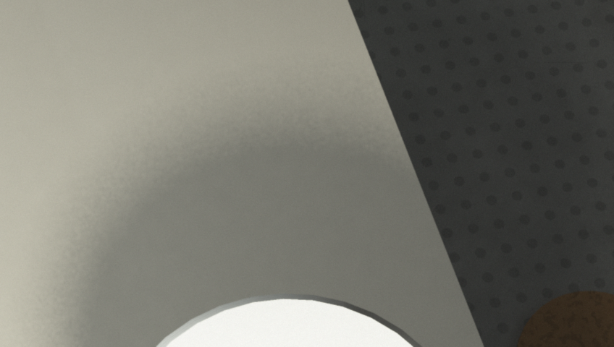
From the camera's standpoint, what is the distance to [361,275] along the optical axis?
379 millimetres

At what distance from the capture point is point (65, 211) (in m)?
0.382

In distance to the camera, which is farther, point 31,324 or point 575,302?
point 575,302

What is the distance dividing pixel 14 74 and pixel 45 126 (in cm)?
2.0

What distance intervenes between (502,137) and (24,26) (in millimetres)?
521

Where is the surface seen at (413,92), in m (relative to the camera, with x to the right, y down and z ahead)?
(0.068, -0.053, 0.898)

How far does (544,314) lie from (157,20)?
473 millimetres

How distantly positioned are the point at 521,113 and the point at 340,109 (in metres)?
0.510

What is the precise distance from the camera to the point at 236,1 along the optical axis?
418 mm

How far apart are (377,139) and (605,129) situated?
0.524m

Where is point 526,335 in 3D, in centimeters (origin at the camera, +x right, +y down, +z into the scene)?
(12.9, 9.6, 82.2)

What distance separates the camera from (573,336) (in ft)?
2.701

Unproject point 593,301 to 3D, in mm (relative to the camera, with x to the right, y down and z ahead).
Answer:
(172, 77, 834)

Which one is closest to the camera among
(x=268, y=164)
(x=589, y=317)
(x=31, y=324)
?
(x=31, y=324)

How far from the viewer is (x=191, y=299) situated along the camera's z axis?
0.373 meters

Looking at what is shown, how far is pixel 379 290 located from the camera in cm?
37.8

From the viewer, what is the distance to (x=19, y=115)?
0.395m

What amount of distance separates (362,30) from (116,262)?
0.561 meters

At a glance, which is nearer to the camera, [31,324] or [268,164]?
[31,324]

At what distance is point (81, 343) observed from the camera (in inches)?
14.39

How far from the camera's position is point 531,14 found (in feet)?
3.057

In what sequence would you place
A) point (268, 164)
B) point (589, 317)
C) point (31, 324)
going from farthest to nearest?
point (589, 317)
point (268, 164)
point (31, 324)
